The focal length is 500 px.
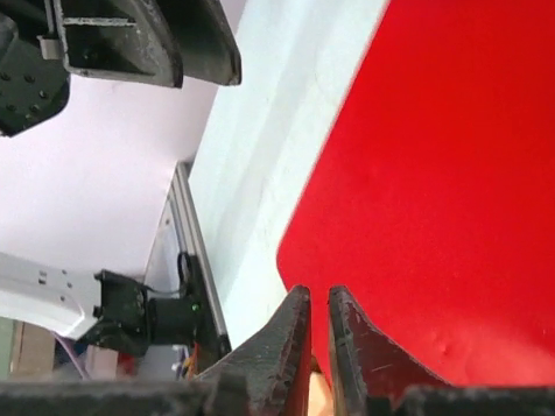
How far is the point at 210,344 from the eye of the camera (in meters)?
0.616

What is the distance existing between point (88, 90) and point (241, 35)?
252 millimetres

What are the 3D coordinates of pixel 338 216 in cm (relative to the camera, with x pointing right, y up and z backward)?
(3.4, -0.5, -27.6)

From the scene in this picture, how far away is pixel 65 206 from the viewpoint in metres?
0.877

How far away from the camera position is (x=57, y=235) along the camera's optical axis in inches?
35.85

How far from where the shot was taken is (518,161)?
0.568 feet

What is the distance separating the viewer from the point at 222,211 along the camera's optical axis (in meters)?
0.657

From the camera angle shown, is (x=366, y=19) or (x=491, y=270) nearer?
(x=491, y=270)

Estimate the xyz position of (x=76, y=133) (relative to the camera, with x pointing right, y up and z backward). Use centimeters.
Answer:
(-30.4, 11.2, -79.7)

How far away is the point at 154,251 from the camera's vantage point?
97.0 cm

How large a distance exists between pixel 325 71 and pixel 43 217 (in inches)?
24.66

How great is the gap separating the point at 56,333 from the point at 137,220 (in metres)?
0.380

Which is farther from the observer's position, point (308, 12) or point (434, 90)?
point (308, 12)

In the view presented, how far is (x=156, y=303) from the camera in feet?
2.100

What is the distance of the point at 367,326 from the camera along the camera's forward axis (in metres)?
0.105

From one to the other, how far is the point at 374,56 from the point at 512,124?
106 millimetres

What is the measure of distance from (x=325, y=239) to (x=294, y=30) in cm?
30.8

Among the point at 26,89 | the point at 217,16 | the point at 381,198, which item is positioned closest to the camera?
the point at 217,16

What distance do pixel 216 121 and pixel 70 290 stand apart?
0.973ft

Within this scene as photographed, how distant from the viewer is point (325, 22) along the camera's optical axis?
46.0 cm

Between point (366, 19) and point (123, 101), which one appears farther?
point (123, 101)

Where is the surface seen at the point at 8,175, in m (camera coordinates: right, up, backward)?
(-0.412, 0.049, -0.810)

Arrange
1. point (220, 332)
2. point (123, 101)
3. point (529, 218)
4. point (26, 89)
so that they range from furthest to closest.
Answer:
point (123, 101), point (220, 332), point (26, 89), point (529, 218)
